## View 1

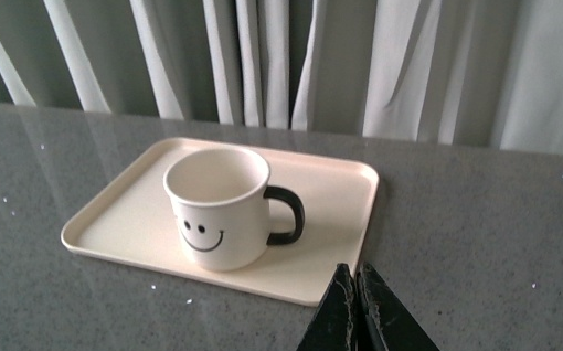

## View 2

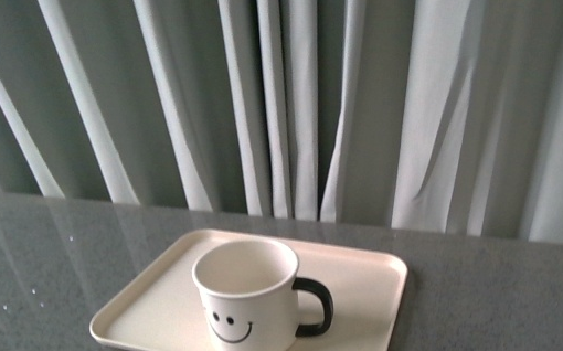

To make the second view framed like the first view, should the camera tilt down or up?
Down.
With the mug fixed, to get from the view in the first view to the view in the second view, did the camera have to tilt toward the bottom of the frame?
No.
